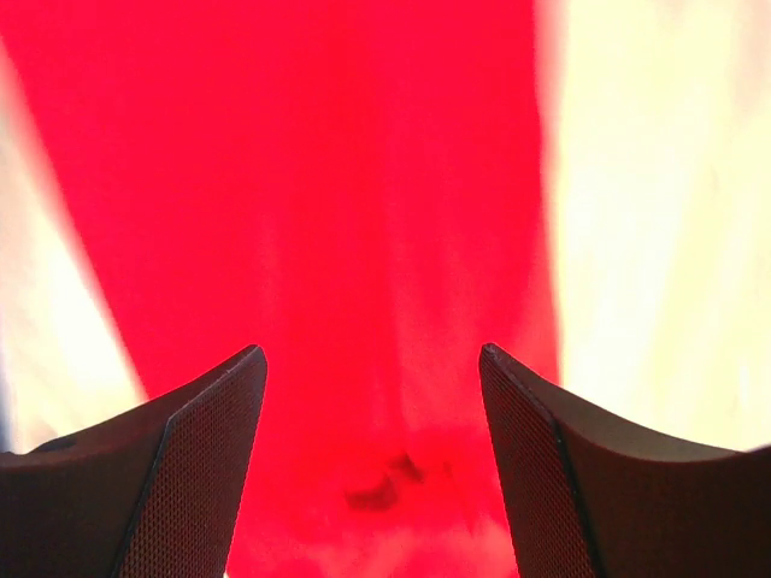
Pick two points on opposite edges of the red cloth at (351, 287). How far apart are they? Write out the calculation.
True size ≈ 23.9 cm
Endpoints: (104, 289), (548, 286)
Size in pixels = sqrt((548 - 104)^2 + (289 - 286)^2) = 444 px
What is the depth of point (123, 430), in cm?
8.3
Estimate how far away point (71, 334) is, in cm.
23.3
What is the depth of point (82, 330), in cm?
23.3
